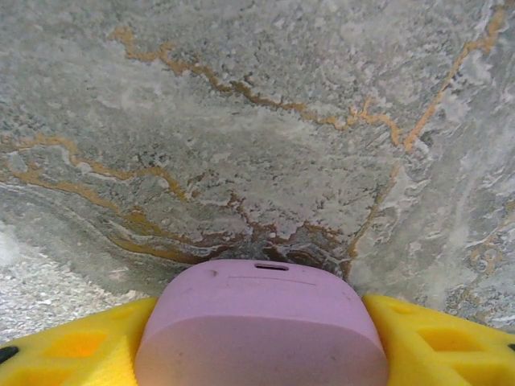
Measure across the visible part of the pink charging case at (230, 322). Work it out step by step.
Physical size ≈ 5.3 cm
Endpoints: (148, 322), (372, 322)
Size in the image = 372 − 148 = 224 px
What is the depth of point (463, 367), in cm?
5.8
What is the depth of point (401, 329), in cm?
7.0
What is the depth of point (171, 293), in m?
0.075
